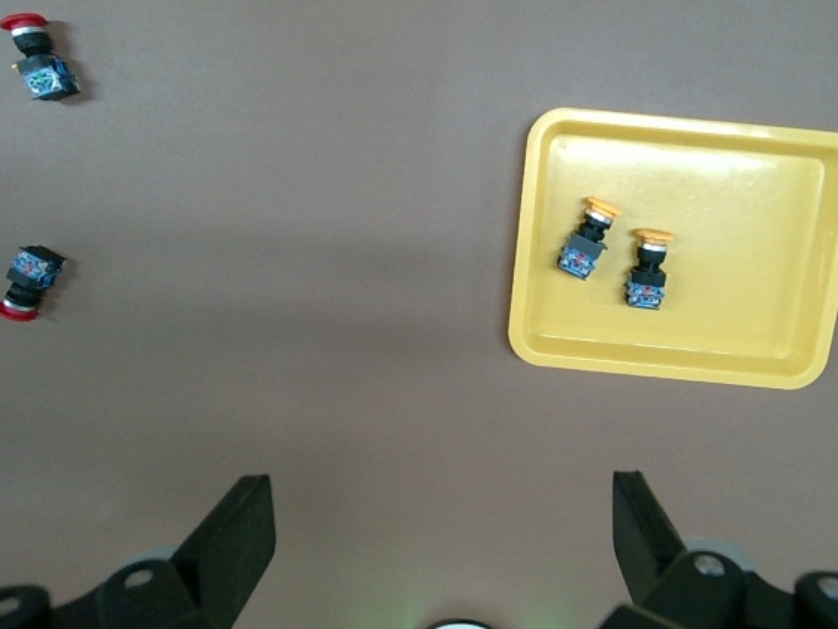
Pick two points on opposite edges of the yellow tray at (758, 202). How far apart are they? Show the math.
Actual size ~ 26.2 cm
Edge pixels: (674, 376), (699, 121)
Apparent size = sqrt((699 - 674)**2 + (376 - 121)**2) = 256 px
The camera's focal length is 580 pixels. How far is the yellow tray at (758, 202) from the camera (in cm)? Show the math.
Distance = focal length * actual size / apparent size = 580 * 26.2 / 256 = 59.4 cm
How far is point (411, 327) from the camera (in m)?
0.634
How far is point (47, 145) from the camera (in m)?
0.613
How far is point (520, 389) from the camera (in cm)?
64.1
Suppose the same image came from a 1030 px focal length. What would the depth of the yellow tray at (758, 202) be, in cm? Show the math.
Distance = focal length * actual size / apparent size = 1030 * 26.2 / 256 = 105.4 cm
